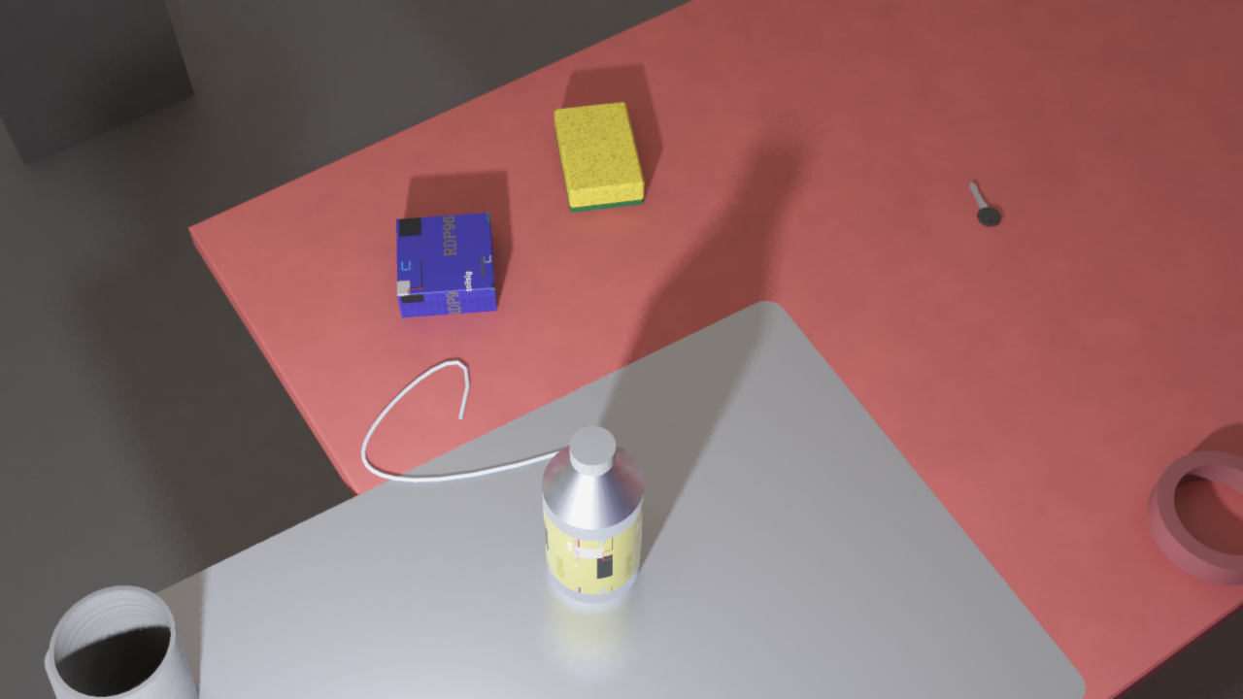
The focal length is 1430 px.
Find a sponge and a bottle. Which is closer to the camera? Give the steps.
Sponge: at (598, 157), depth ≈ 124.8 cm
Bottle: at (592, 516), depth ≈ 94.0 cm
Depths: 94.0 < 124.8
Closer: bottle
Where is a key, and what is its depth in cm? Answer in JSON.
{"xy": [985, 211], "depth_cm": 125.2}
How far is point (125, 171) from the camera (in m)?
2.458
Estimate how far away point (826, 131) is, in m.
1.308
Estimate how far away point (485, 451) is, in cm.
110.9
